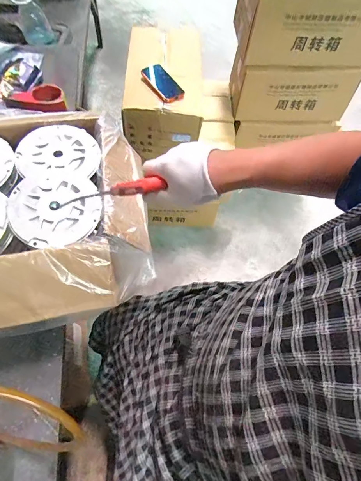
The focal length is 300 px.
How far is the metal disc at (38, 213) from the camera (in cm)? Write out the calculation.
Edge pixels: (7, 210), (102, 210)
Physical span ~ 15.0 cm
Span in the image = 102 - 7 = 95 px
Distance from the camera = focal length * physical span / span in the image = 300 * 15.0 / 95 = 47.4 cm
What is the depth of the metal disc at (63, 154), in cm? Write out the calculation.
Edge pixels: (14, 152), (101, 153)
Physical span ~ 14.9 cm
Span in the image = sqrt((101 - 14)**2 + (153 - 152)**2) = 87 px
Distance from the camera = focal length * physical span / span in the image = 300 * 14.9 / 87 = 51.4 cm
